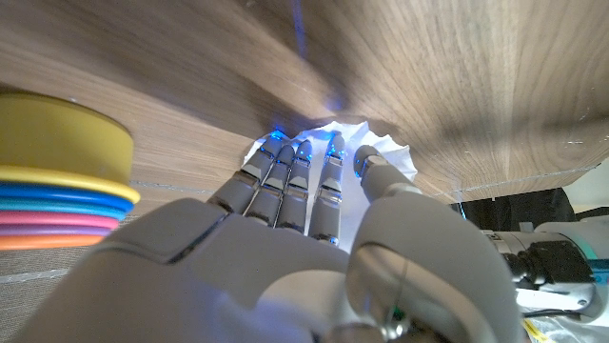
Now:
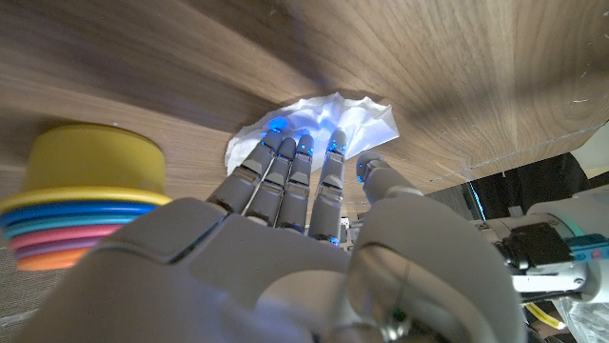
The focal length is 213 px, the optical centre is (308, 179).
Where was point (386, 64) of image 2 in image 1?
[379, 78]
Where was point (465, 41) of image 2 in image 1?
[465, 67]
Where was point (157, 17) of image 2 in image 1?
out of view
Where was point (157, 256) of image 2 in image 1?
on the gripper
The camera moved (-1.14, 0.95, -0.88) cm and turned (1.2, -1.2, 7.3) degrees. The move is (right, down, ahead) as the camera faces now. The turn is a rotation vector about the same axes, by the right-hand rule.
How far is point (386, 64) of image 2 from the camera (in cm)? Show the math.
Same point in image 1: (379, 78)
Lens distortion: small, but non-square pixels can throw off triangulation
Depth ~ 12.3 cm
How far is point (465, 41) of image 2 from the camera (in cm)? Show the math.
Same point in image 1: (465, 67)
Lens distortion: small, but non-square pixels can throw off triangulation
Depth ~ 12.1 cm
